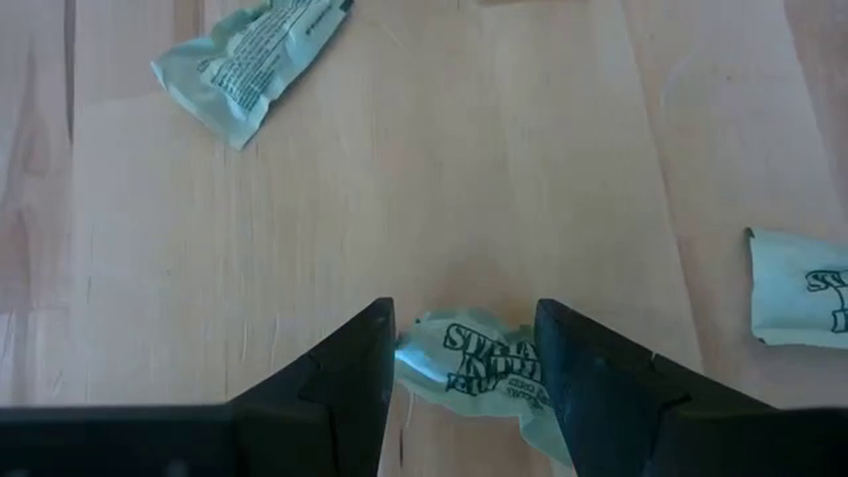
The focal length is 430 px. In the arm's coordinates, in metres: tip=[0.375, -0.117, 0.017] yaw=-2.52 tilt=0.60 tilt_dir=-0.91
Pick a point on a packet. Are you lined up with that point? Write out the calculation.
Packet: at (478, 375)
Going straight down, the gripper lands at: (467, 317)
Error right in the image ≈ 0.002 m
Error up in the image ≈ -0.015 m
Image right, in the arm's axes = (cos(yaw), sin(yaw)) = (cos(-2.52), sin(-2.52)) = (-0.813, -0.582)
Image up, in the arm's axes = (-sin(yaw), cos(yaw)) = (0.582, -0.813)
Move = error right × image right + error up × image up = 0.002 × (-0.813, -0.582) + (-0.015) × (0.582, -0.813) = (-0.010, 0.011) m
New position = tip + move = (0.375, -0.117) + (-0.010, 0.011) = (0.365, -0.106) m
Length of the move = √((-0.010)² + 0.011²) = 0.015 m
Lined up (within 0.02 m)? 0.015 < 0.02, so yes
